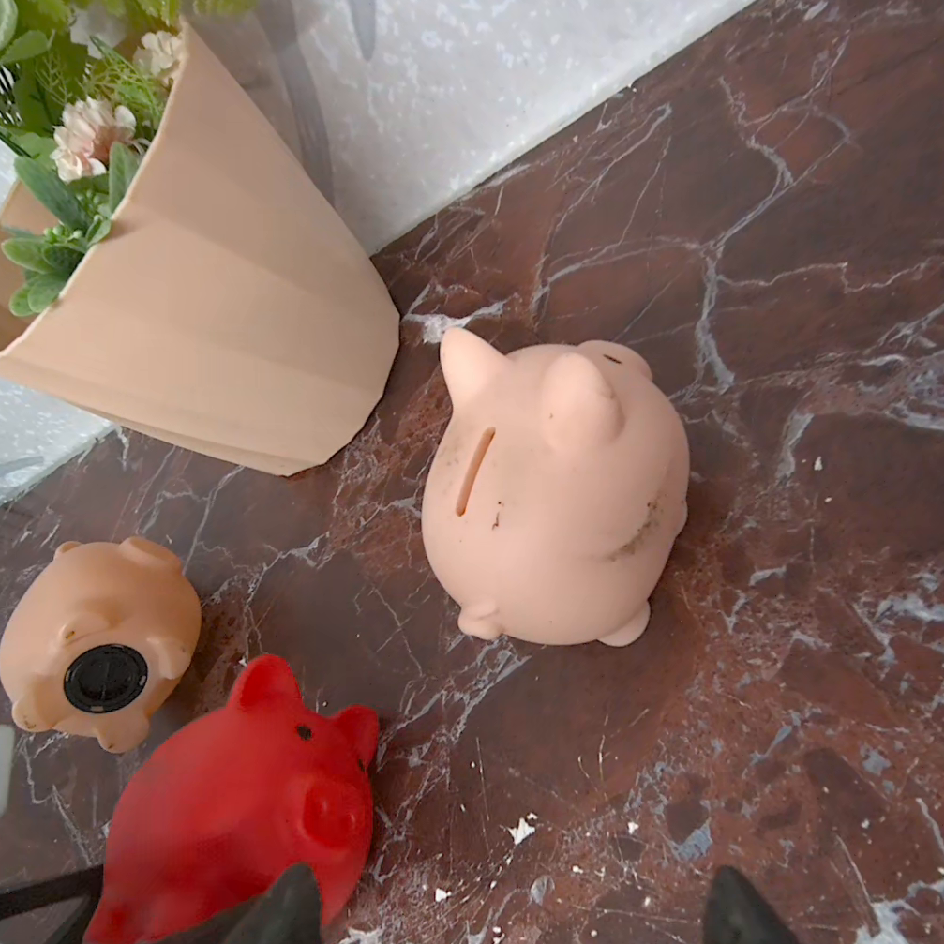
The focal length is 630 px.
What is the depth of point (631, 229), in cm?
36.2
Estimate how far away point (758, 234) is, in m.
0.316
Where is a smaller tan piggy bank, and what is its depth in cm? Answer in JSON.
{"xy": [104, 626], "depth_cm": 37.3}
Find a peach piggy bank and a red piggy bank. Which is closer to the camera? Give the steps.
Peach piggy bank: at (554, 509), depth: about 21.6 cm
Red piggy bank: at (247, 798), depth: about 26.7 cm
Depths: 21.6 < 26.7
Closer to the camera: peach piggy bank
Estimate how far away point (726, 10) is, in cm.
38.1
